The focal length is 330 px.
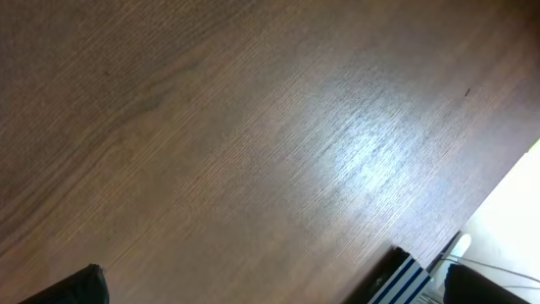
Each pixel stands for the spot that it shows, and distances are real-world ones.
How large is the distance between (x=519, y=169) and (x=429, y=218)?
18.7 cm

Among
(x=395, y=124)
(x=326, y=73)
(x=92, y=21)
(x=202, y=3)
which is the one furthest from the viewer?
(x=395, y=124)

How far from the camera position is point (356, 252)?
0.402 metres

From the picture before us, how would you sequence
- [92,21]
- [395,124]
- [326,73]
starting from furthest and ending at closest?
[395,124], [326,73], [92,21]

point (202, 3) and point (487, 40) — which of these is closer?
point (202, 3)

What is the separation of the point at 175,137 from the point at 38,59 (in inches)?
4.80

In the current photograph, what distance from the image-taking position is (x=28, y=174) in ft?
0.894

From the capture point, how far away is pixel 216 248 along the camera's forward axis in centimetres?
34.0

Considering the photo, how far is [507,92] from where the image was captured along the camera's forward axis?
0.438 meters

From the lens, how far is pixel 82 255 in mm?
297

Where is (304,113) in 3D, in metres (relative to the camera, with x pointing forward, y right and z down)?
(0.347, 0.036, -0.040)

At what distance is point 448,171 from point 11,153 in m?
0.472

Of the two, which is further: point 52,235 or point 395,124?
point 395,124

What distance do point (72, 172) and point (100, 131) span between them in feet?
0.143

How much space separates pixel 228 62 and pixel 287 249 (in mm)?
209

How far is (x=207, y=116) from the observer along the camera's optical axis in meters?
0.314

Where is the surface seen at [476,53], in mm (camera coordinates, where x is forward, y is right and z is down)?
(409, 253, -121)

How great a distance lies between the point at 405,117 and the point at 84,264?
37.3 cm

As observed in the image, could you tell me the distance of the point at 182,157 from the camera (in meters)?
0.313

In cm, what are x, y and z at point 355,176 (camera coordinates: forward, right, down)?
(38.2, 9.9, 2.9)

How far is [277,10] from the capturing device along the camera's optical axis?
0.319 m

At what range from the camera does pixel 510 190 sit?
498 mm
